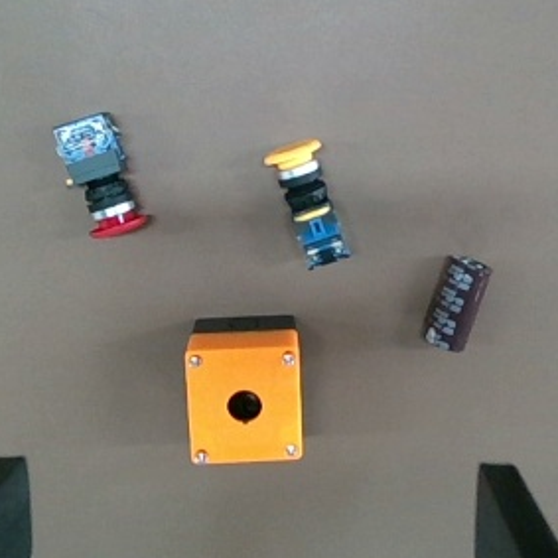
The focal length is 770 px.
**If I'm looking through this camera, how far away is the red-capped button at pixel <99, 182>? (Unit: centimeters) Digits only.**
49.3

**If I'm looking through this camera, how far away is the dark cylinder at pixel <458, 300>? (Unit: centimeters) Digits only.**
52.0

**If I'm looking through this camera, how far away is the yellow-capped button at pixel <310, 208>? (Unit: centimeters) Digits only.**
49.7

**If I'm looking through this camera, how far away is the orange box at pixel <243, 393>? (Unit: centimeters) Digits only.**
50.6

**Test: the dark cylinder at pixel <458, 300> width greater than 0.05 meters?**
no

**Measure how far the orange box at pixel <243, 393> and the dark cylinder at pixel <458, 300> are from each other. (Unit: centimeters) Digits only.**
15.7

